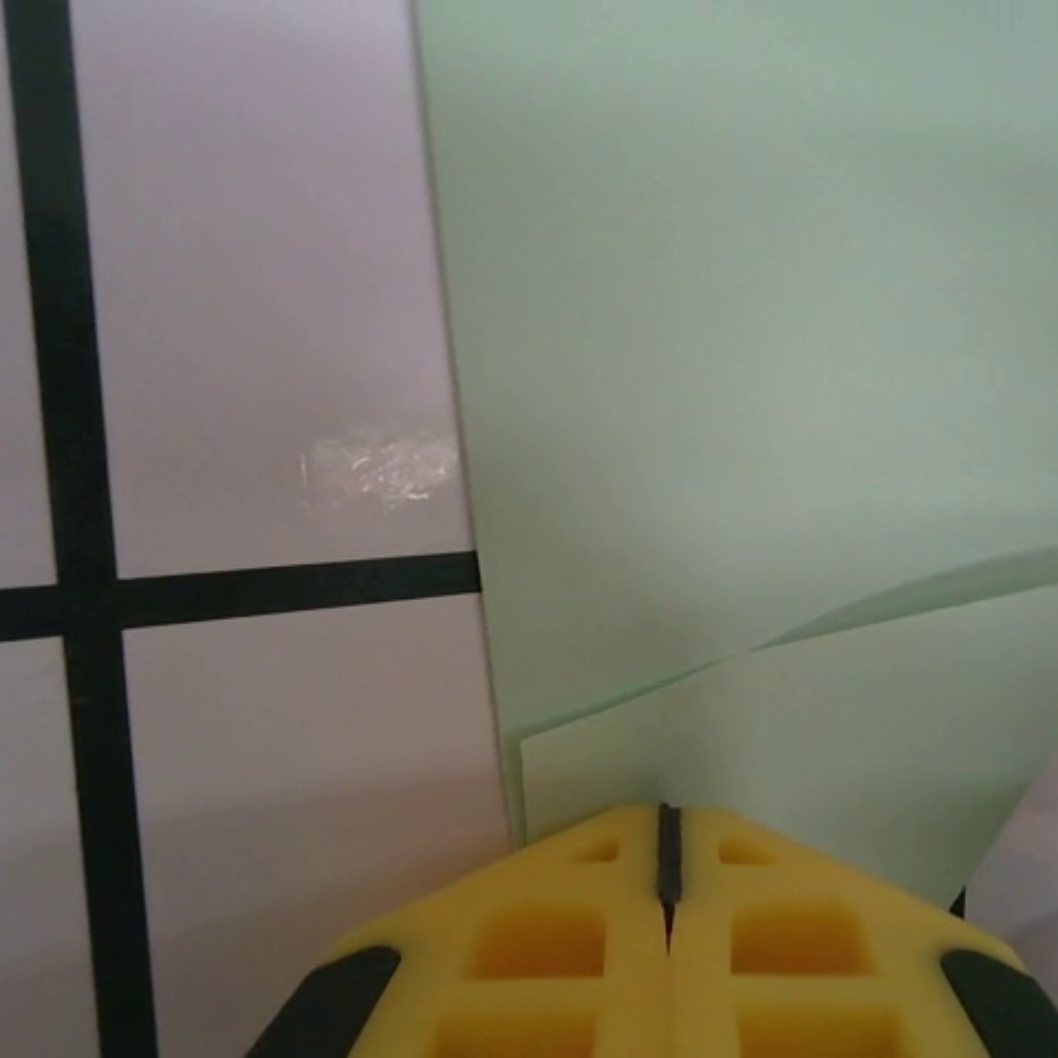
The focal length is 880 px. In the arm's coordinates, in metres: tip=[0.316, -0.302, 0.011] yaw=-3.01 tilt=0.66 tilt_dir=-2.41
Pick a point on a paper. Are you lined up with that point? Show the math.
Paper: pixel (796, 292)
Going straight down, the gripper lands at: (655, 840)
Gap right in the image ≈ 0.018 m
Gap up in the image ≈ 0.060 m
Image right, in the arm's axes = (cos(yaw), sin(yaw)) = (cos(-3.01), sin(-3.01)) = (-0.991, -0.131)
Image up, in the arm's axes = (-sin(yaw), cos(yaw)) = (0.131, -0.991)
Move = gap right × image right + gap up × image up = 0.018 × (-0.991, -0.131) + 0.060 × (0.131, -0.991) = (-0.010, -0.062) m
New position = tip + move = (0.316, -0.302) + (-0.010, -0.062) = (0.306, -0.364) m
Length of the move = √((-0.010)² + (-0.062)²) = 0.063 m
Lined up (within 0.02 m)? 0.063 ≥ 0.02, so no
